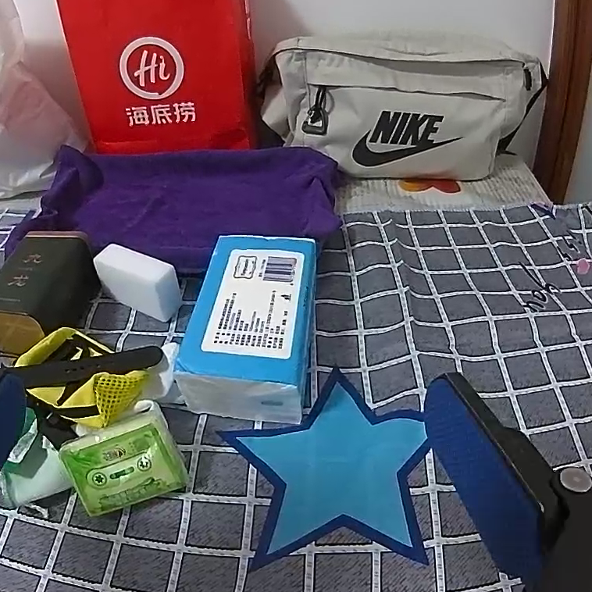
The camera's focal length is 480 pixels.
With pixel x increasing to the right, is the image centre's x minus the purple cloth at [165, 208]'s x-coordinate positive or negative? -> positive
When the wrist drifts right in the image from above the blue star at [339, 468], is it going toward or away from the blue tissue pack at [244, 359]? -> away from
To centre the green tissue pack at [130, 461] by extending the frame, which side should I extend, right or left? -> left
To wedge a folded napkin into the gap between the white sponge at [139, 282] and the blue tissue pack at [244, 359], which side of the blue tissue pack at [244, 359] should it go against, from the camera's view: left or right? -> left
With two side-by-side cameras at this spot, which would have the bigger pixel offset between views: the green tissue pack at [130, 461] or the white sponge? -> the green tissue pack
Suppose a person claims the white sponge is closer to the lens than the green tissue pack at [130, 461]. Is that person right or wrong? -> wrong
